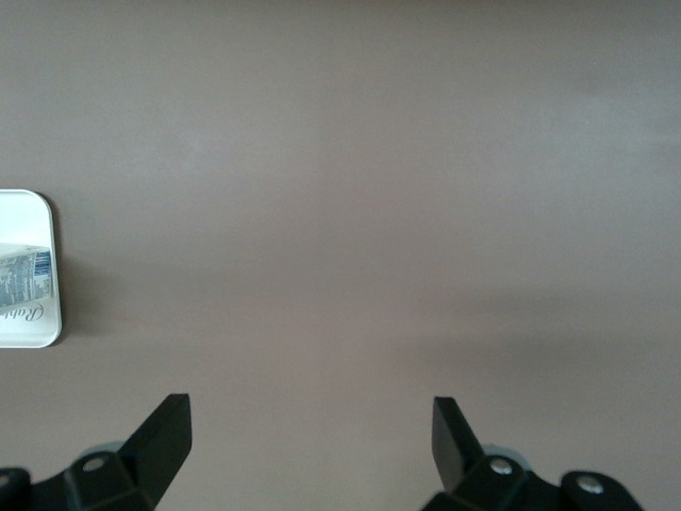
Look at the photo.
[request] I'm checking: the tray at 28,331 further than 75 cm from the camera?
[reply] no
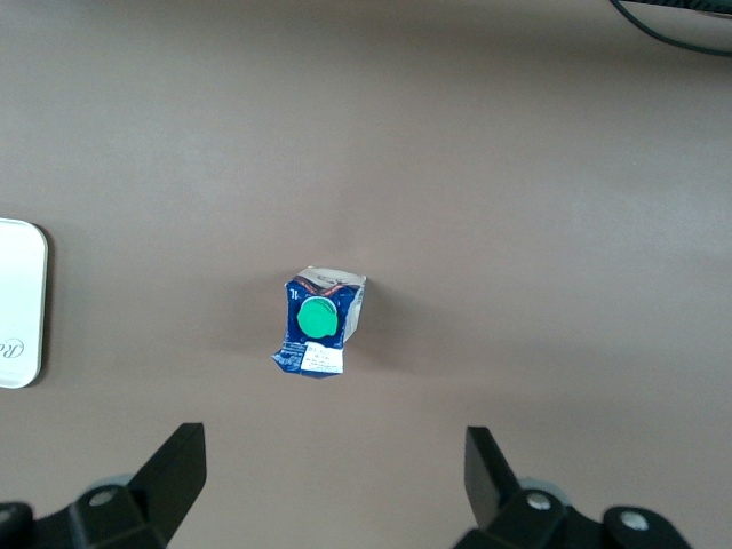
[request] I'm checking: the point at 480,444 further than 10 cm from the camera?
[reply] yes
